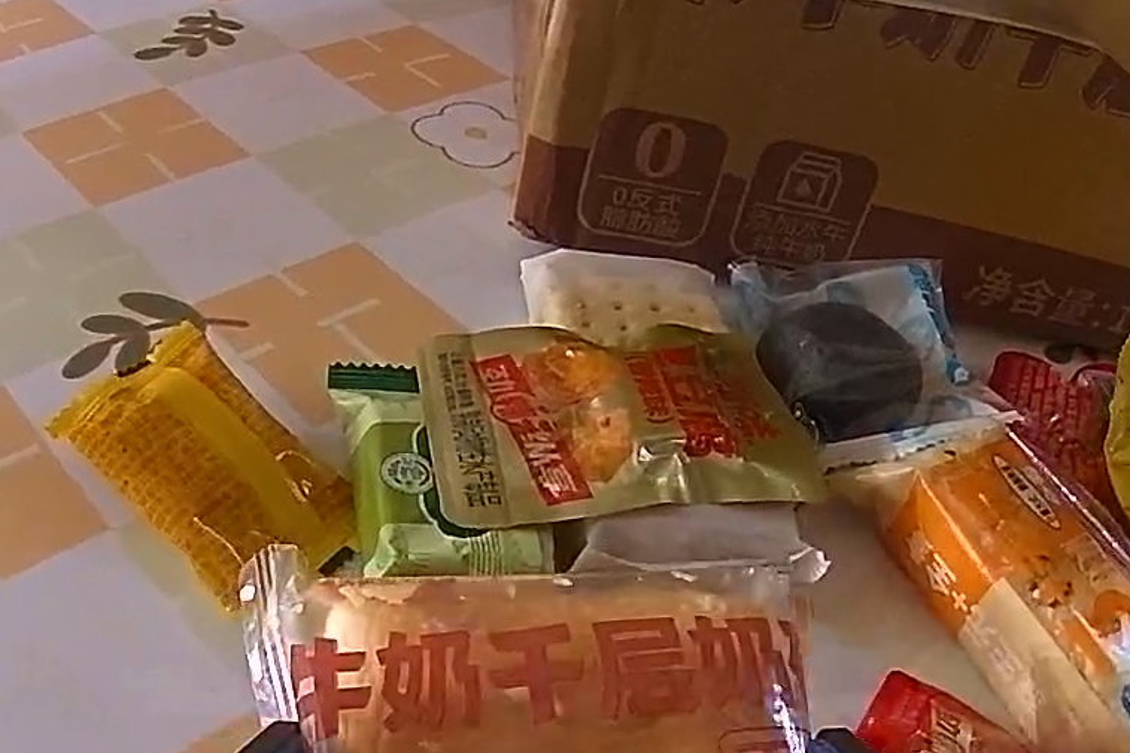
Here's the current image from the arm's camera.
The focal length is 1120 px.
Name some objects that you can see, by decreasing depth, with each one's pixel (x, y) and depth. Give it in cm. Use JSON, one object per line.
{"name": "red snack packet", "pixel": [1065, 412], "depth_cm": 30.3}
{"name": "clear blue snack packet", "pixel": [856, 351], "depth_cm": 28.1}
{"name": "gold snack packet", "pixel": [526, 425], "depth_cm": 24.3}
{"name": "yellow snack packet", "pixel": [179, 436], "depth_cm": 22.9}
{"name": "green snack packet", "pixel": [403, 530], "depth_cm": 22.3}

